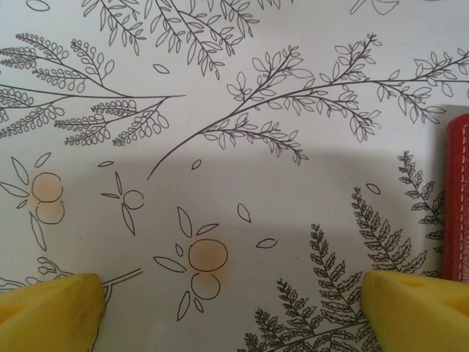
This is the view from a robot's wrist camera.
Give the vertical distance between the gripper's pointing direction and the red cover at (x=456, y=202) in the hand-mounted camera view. up: 2.7 cm
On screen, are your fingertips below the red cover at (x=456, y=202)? yes
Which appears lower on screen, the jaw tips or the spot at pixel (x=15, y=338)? the spot at pixel (x=15, y=338)
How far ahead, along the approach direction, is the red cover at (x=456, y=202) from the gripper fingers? about 0.6 cm
